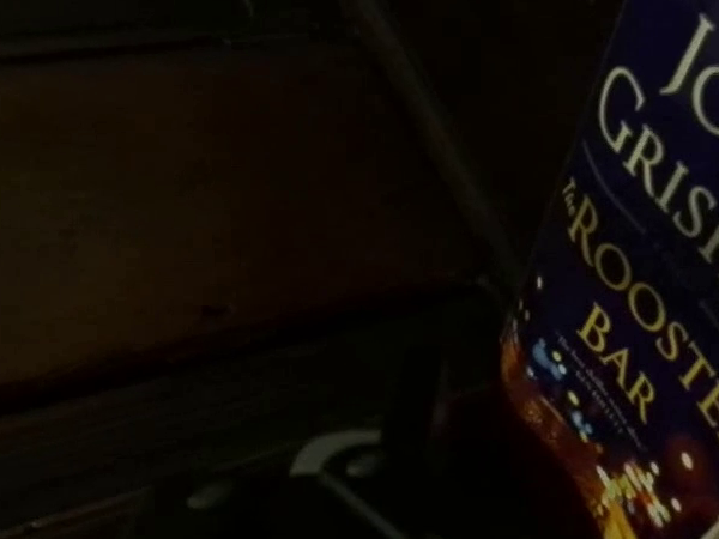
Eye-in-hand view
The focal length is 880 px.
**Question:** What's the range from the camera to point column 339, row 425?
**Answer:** roughly 317 mm

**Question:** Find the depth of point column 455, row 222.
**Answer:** roughly 374 mm

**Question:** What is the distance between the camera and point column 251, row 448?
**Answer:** roughly 307 mm

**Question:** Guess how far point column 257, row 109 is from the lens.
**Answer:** roughly 399 mm

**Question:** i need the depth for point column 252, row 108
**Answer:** roughly 398 mm

